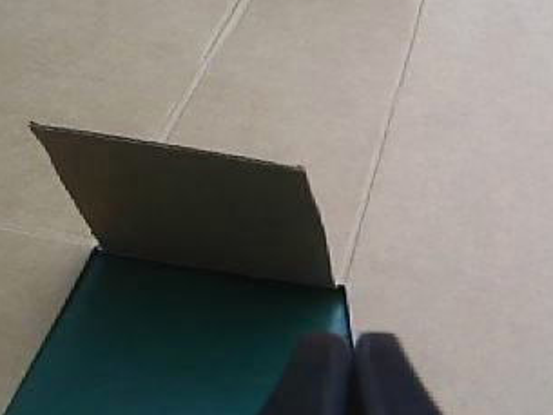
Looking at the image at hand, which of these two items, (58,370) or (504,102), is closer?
(58,370)

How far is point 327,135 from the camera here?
408 mm

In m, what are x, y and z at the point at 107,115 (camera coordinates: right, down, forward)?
(-0.076, -0.042, 0.413)

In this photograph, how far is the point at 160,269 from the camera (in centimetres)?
34.8

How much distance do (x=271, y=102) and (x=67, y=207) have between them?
10.9 centimetres

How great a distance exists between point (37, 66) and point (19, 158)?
6.5 cm

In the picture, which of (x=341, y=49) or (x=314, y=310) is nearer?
(x=314, y=310)

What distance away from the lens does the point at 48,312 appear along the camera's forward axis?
33.3cm

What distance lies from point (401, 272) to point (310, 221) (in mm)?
63

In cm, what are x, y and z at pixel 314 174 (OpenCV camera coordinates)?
(1.7, -1.4, 38.9)

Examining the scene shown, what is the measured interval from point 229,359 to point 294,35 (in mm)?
204

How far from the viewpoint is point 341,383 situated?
10.3 centimetres

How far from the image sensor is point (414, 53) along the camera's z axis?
453 millimetres

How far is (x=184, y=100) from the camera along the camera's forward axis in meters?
0.421

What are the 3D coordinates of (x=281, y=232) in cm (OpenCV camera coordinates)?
(0.2, 0.9, 31.4)

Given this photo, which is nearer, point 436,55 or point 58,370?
point 58,370

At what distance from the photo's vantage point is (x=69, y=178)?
0.313m

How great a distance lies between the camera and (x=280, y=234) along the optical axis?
31.5 cm

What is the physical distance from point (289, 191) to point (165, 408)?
0.277 feet

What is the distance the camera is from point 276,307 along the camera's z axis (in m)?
0.336

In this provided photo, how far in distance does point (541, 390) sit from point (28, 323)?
0.183 metres
